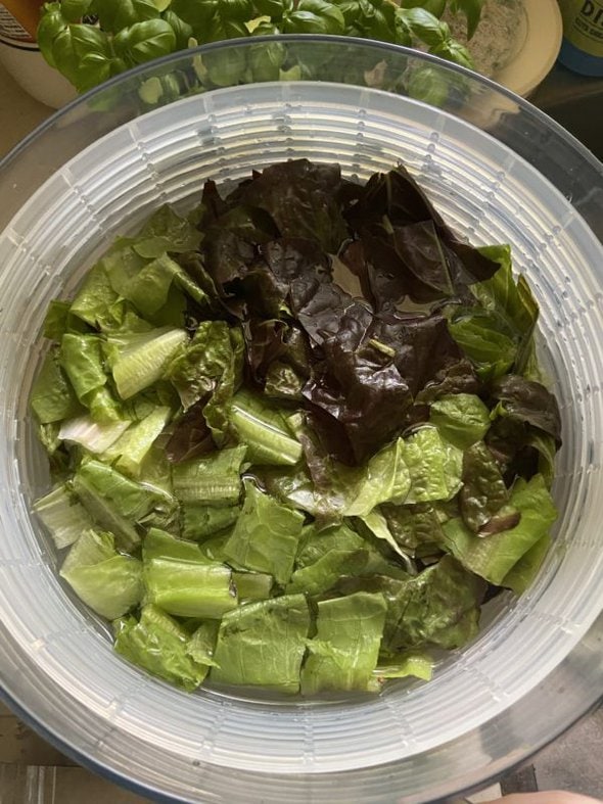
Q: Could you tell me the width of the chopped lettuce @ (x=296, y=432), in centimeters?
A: 21.2 cm.
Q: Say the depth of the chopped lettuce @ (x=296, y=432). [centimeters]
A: 49.5 cm.
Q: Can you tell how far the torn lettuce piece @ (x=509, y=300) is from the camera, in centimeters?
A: 51.0 cm.
